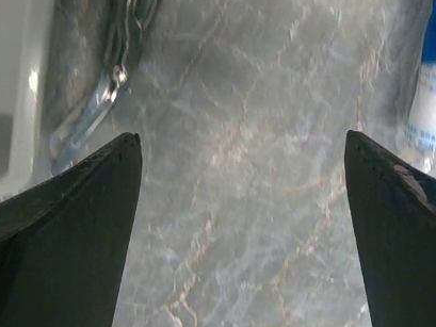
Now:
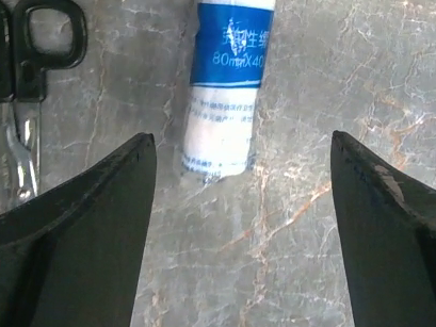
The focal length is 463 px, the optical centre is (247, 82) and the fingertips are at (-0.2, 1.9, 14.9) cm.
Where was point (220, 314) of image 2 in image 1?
[266, 256]
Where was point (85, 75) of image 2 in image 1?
out of view
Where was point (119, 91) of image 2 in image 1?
out of view
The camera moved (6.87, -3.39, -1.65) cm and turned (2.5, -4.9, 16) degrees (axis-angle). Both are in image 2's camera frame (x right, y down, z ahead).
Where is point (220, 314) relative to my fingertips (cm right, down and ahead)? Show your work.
Same point in image 1: (266, 256)
Lens distortion: small
Without the rotation = (266, 256) rotated by (-2.5, 4.9, -16) degrees = (358, 263)
Parallax in x = 358 - 220 = 138 px
Pixels from centre = 358 - 247 = 111 px
Depth = (focal length · move right - pixels from centre · move ahead) / parallax = (463 · 6.87 - 111 · (-1.65)) / 138 = (3180.81 - (-183.15)) / 138 = 3363.96 / 138 = 24.4 cm
Right of the camera = (x - centre x) · depth / focal length = (220 - 247) · 24.4 / 463 = -1.4 cm
Down from the camera = (y - centre y) · depth / focal length = (314 - 82) · 24.4 / 463 = 12.2 cm
From the fingertips = (right, down, depth) - fingertips = (-1.4, 12.2, 24.4) - (-0.2, 1.9, 14.9) = (-1.2, 10.3, 9.5) cm
Is that point where the fingertips would close? no
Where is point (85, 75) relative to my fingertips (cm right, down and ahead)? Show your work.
Same point in image 1: out of view, so can't triangulate
Estimated depth ≈ 20.9 cm
Right of the camera = (x - centre x) · depth / focal length = (85 - 247) · 20.9 / 463 = -7.3 cm
Down from the camera = (y - centre y) · depth / focal length = (75 - 82) · 20.9 / 463 = -0.3 cm
From the fingertips = (right, down, depth) - fingertips = (-7.3, -0.3, 20.9) - (-0.2, 1.9, 14.9) = (-7.1, -2.2, 6.0) cm
Is that point where the fingertips would close? no
